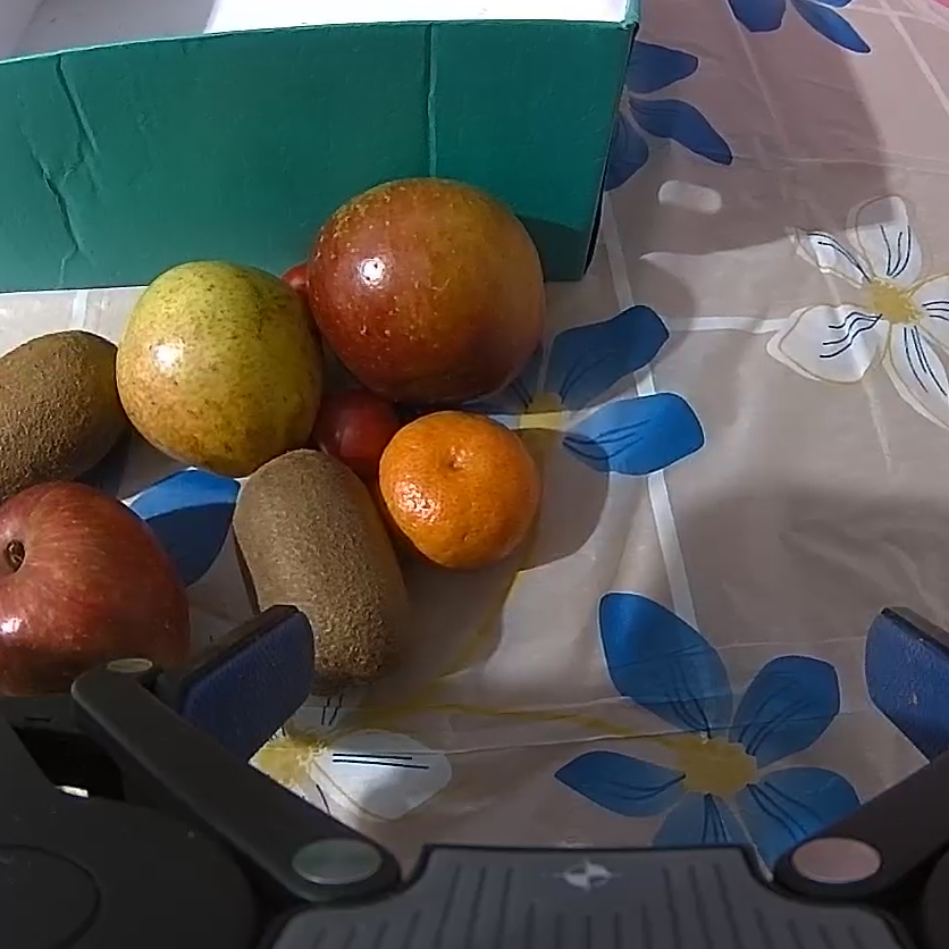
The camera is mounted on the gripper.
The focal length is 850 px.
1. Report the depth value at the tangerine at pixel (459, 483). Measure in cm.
approx. 22.1cm
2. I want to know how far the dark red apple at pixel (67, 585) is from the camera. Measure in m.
approx. 0.169m
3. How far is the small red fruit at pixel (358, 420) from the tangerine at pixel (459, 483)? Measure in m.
approx. 0.040m
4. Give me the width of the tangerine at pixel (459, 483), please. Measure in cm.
approx. 4.2cm
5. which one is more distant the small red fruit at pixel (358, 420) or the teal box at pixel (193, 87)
the small red fruit
